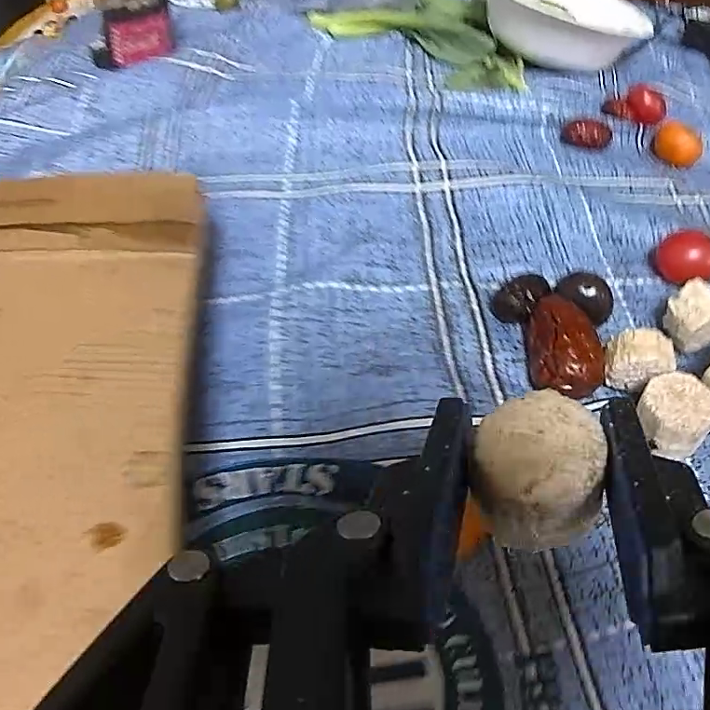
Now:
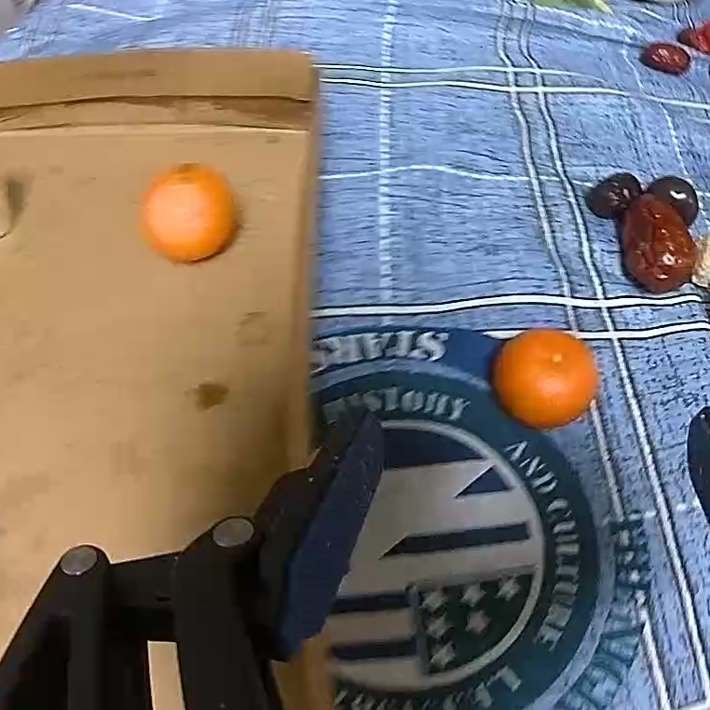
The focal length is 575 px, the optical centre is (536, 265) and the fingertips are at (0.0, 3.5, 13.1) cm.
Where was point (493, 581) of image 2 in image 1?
out of view
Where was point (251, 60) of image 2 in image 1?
[139, 184]
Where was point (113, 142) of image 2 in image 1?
[20, 269]
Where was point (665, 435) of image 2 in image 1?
[575, 560]
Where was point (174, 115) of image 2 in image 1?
[74, 241]
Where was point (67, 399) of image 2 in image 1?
out of view
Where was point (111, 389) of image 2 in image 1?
[16, 529]
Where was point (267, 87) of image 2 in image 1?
[155, 210]
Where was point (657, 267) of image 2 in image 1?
[560, 378]
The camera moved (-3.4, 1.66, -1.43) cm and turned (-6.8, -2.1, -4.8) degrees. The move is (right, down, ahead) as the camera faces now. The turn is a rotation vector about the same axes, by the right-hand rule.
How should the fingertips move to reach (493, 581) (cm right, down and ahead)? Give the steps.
Same point in image 1: out of view, so can't triangulate
Depth by eye ≈ 15.1 cm
Right of the camera ≈ -1.3 cm
Down from the camera ≈ 9.4 cm
Offset = (right, down, depth) − fingertips = (-1.3, 9.4, 15.1) − (0.0, 3.5, 13.1) = (-1.3, 5.9, 2.0) cm
Is that point where the fingertips would close? no
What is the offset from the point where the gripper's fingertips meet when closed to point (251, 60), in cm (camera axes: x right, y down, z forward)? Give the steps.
Same point in image 1: (139, 184)
Lens distortion: too large to triangulate
Depth by eye ≈ 22.0 cm
Right of the camera ≈ -12.7 cm
Down from the camera ≈ -9.1 cm
Offset = (right, down, depth) − fingertips = (-12.7, -9.1, 22.0) − (0.0, 3.5, 13.1) = (-12.7, -12.6, 8.9) cm
Is that point where the fingertips would close? no
